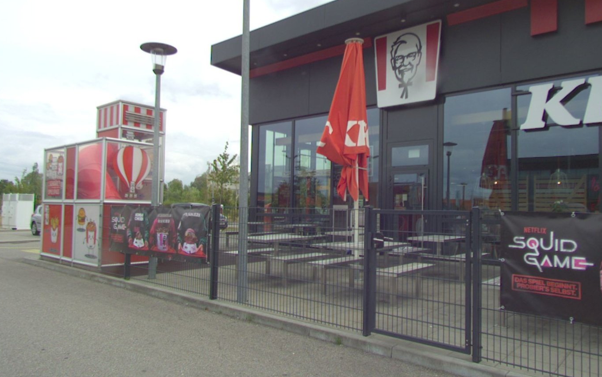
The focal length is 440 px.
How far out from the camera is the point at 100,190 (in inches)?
327

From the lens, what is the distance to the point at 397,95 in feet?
38.2

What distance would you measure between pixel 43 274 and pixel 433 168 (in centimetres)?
907

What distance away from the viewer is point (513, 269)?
9563mm

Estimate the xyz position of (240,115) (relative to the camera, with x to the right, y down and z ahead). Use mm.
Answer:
(-821, -962, 6027)

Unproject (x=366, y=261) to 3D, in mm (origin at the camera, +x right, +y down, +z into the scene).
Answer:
(1604, 1725, 10758)

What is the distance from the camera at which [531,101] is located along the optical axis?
949 centimetres

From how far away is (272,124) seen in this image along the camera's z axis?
49.3 feet

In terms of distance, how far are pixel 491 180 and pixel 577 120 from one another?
4.99 metres

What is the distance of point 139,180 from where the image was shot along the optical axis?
9.05 m

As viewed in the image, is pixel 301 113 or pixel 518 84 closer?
pixel 518 84

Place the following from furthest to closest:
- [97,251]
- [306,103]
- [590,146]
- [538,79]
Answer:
[306,103]
[538,79]
[590,146]
[97,251]

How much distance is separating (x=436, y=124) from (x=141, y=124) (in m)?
7.42

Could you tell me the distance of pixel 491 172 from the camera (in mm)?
13878

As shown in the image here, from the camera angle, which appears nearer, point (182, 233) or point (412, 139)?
point (182, 233)

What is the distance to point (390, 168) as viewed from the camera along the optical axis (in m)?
11.9

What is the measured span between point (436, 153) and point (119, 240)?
7.64 meters

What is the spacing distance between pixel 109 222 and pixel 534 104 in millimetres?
9094

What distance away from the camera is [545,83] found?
31.0ft

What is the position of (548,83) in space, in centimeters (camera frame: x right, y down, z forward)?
(524, -216, 935)

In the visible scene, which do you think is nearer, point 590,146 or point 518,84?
point 590,146

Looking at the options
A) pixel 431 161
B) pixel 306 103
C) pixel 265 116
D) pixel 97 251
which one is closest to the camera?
pixel 97 251

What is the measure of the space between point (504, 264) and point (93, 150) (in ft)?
32.0
